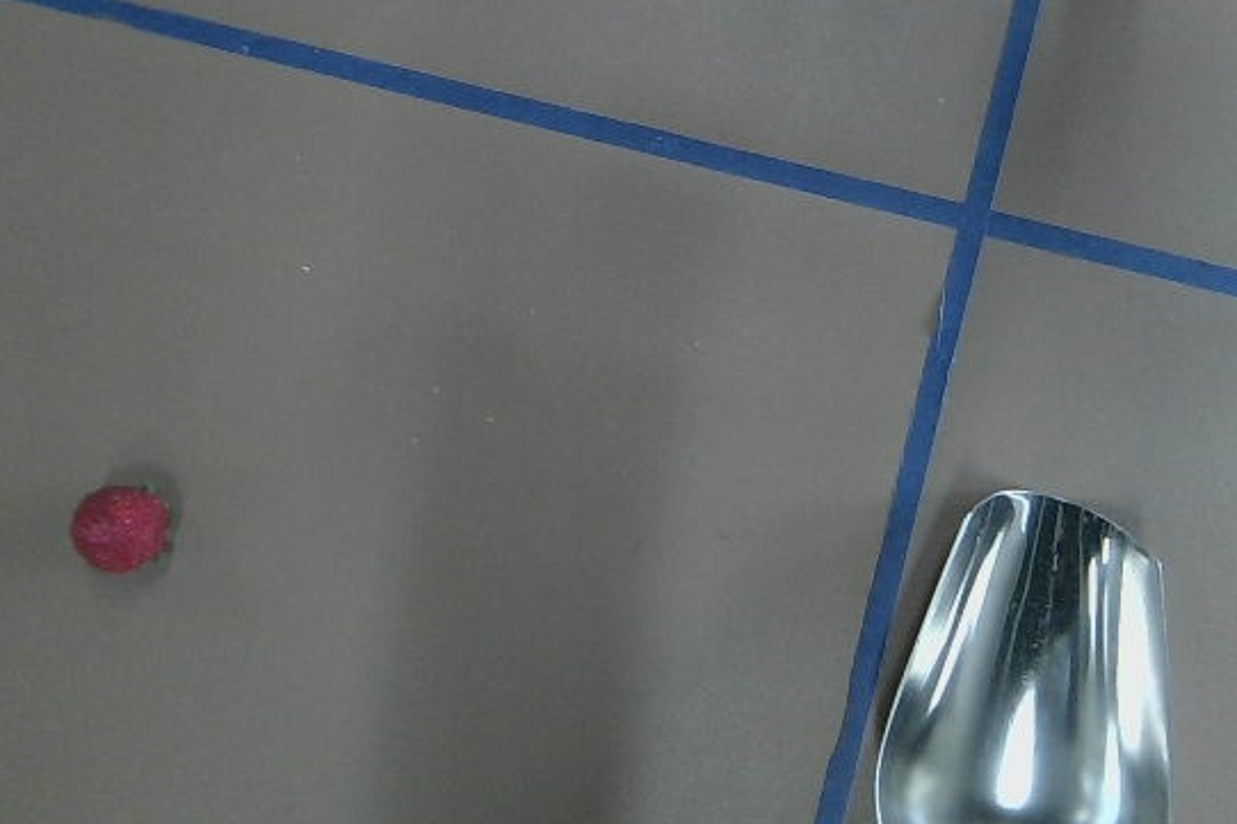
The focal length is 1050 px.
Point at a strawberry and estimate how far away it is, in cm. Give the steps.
Position in the image: (122, 528)
Edges: (120, 487), (120, 574)
Size in the image = 574 - 487 = 87 px
Real size ~ 3.1 cm
Depth = focal length * real size / size in the image = 1050 * 3.1 / 87 = 37.4 cm
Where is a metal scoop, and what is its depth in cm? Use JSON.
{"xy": [1030, 681], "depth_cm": 36.9}
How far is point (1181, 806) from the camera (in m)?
0.385
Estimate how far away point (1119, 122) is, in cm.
40.2
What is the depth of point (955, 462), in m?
0.394
